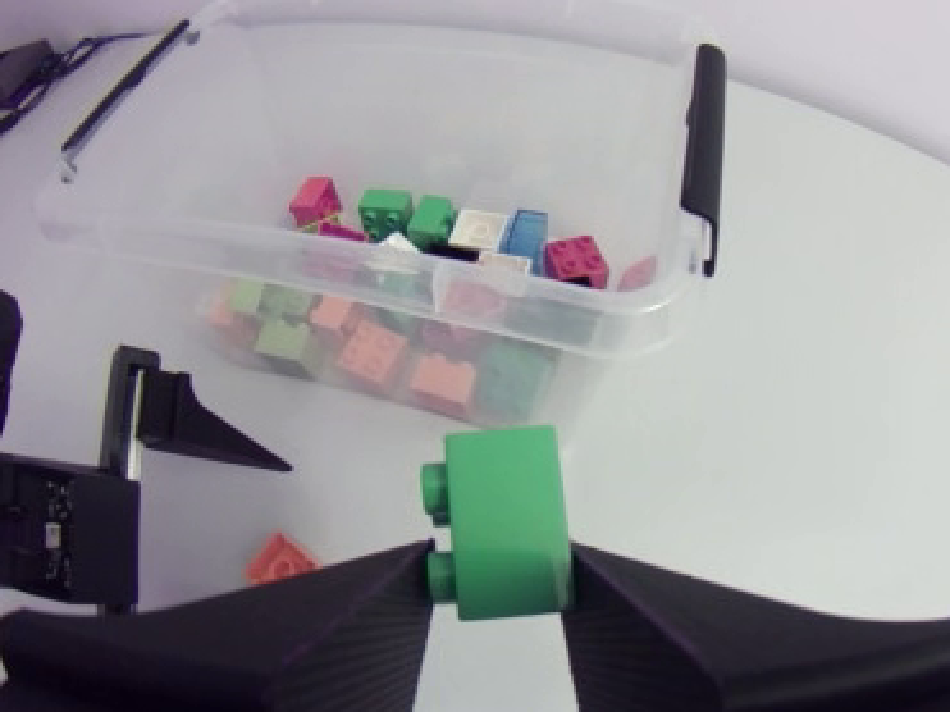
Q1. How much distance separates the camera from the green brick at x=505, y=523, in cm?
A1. 10.0cm.

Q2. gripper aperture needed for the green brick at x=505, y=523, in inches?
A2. 0.8in.

